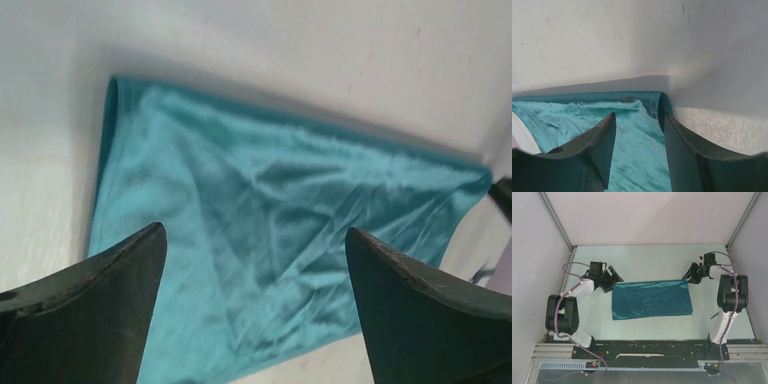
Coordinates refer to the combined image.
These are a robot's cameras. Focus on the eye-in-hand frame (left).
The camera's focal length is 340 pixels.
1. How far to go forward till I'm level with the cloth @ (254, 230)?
Around 5.9 cm
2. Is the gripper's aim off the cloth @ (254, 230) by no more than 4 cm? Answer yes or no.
No
